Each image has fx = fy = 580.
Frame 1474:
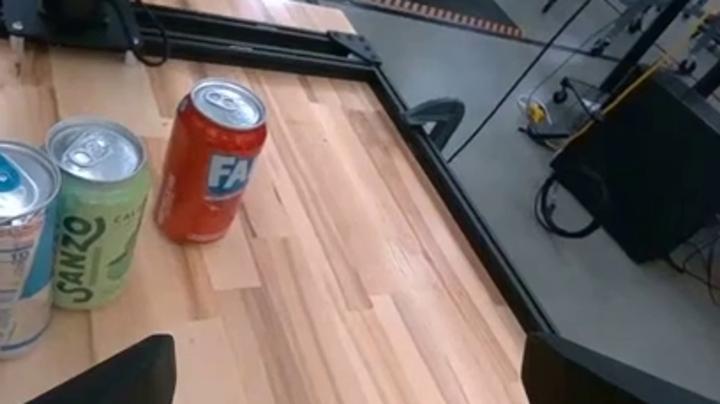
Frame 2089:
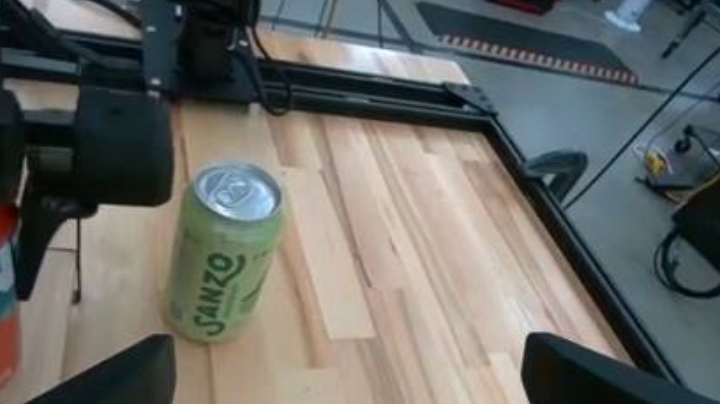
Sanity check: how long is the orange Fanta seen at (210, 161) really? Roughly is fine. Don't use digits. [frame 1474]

Thirteen centimetres

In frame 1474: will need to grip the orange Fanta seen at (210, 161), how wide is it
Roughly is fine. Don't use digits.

Six centimetres

